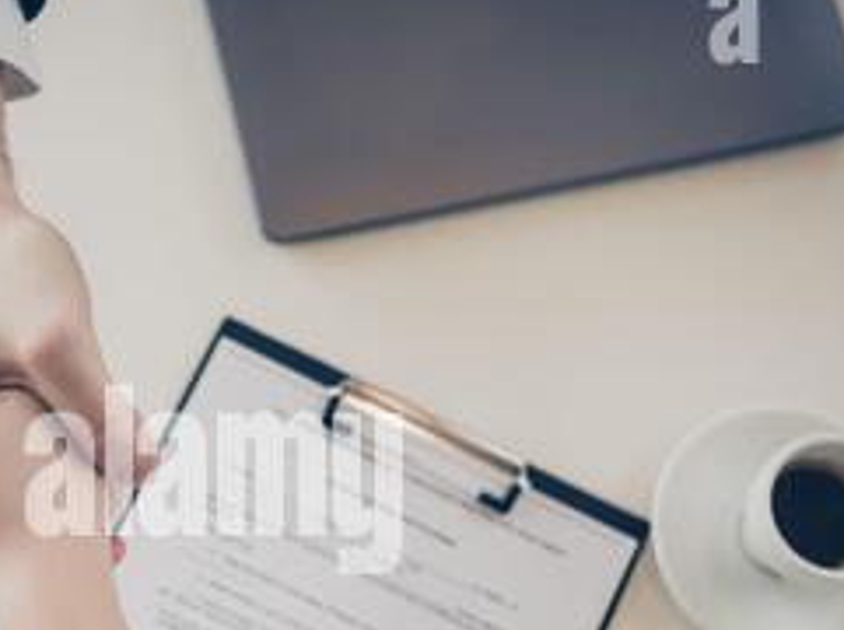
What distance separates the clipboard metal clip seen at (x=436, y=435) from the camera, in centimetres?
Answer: Approximately 74 centimetres.
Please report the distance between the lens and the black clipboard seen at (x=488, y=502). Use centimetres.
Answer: The depth is 73 centimetres.
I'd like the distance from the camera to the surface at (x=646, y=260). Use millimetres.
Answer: Roughly 770 millimetres.
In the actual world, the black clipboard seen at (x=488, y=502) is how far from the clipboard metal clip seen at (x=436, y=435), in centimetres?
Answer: Roughly 4 centimetres in a straight line.
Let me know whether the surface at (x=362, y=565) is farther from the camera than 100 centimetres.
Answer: no
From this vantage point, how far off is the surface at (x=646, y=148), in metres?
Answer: About 0.76 metres from the camera.
